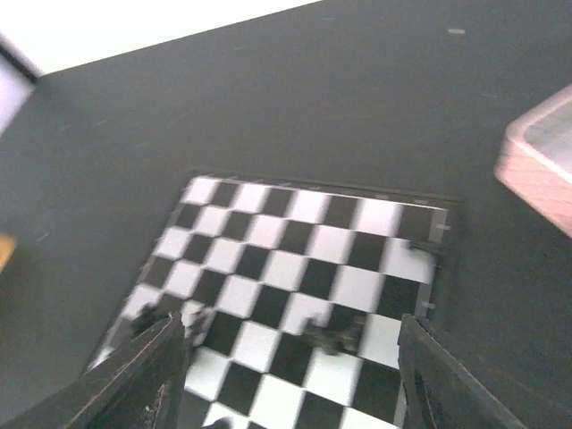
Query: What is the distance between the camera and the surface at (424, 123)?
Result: The surface at (424, 123) sits 346 mm from the camera.
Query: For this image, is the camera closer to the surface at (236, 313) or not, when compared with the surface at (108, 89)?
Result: yep
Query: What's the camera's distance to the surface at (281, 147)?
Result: Seen from the camera, the surface at (281, 147) lies at a depth of 393 mm.
